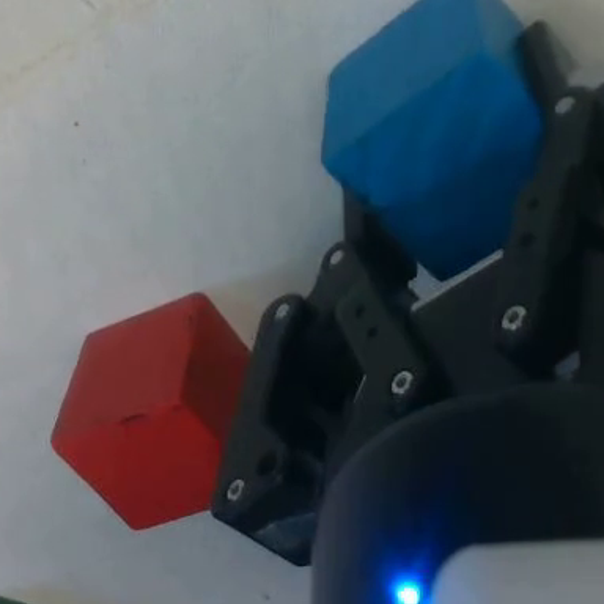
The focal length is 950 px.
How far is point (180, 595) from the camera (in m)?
0.429
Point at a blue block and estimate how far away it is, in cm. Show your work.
Pixel: (431, 136)
Opposite edges: (363, 200), (521, 74)
Span in pixels = sqrt((521 - 363)**2 + (200 - 74)**2) = 202 px
True span ~ 4.9 cm
Distance from the camera = focal length * true span / span in pixels = 950 * 4.9 / 202 = 23.0 cm
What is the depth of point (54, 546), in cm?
41.2
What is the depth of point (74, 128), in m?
0.283
